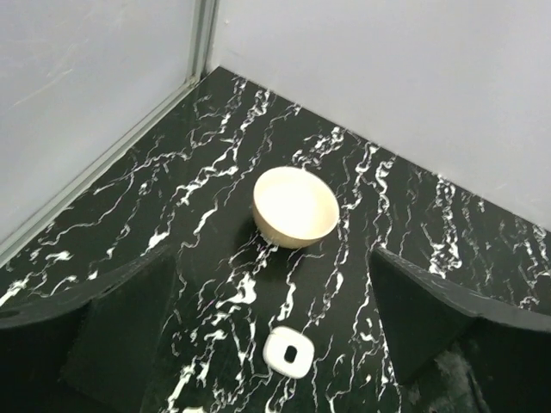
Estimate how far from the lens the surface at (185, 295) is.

37.9 centimetres

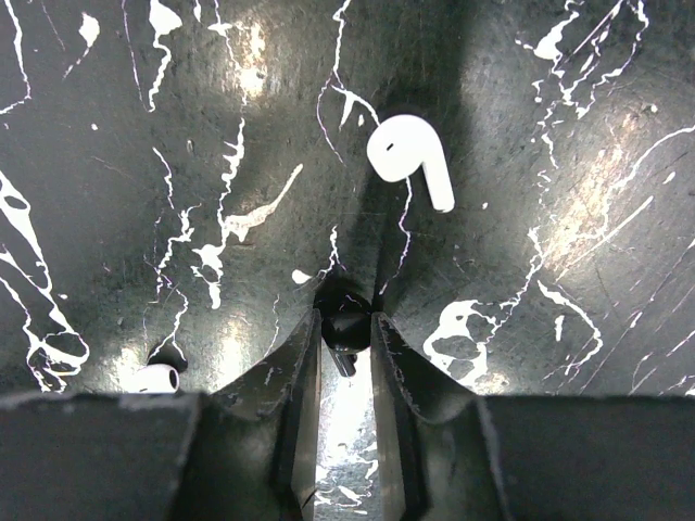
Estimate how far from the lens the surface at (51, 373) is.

18.1 centimetres

